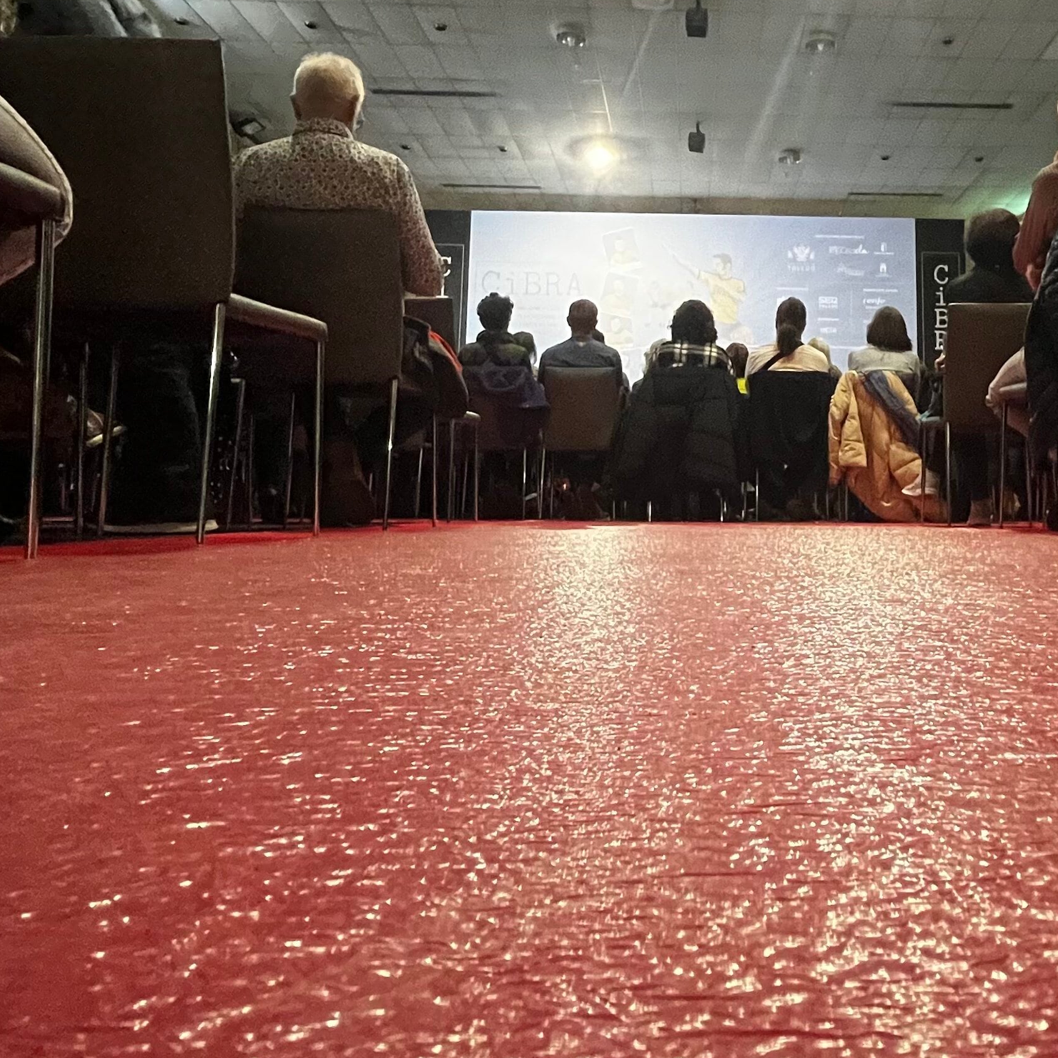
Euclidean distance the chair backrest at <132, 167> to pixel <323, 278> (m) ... 0.66
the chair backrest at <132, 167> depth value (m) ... 2.47
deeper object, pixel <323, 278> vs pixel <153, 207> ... pixel <323, 278>
